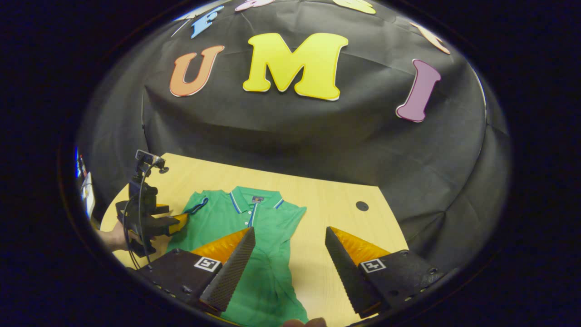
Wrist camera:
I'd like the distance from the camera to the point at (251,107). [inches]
~19in.

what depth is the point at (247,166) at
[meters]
~0.66m.

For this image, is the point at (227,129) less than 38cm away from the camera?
No.

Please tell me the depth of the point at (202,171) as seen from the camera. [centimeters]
~52cm.

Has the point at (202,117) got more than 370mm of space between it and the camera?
Yes.

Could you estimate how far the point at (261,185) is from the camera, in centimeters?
~51cm.

